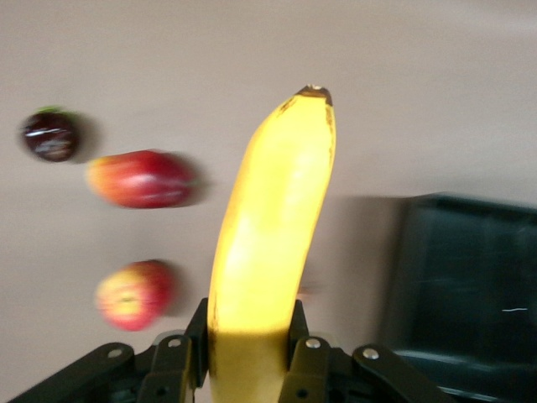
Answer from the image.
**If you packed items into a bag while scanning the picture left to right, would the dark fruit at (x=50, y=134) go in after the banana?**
No.

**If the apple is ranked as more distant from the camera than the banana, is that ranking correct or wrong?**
Correct.

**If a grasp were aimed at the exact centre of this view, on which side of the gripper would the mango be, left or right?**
Left.

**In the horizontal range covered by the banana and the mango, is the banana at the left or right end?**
Right.

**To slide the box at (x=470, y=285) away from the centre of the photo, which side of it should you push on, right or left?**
Left.

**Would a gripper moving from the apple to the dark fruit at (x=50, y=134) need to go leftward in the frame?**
Yes.

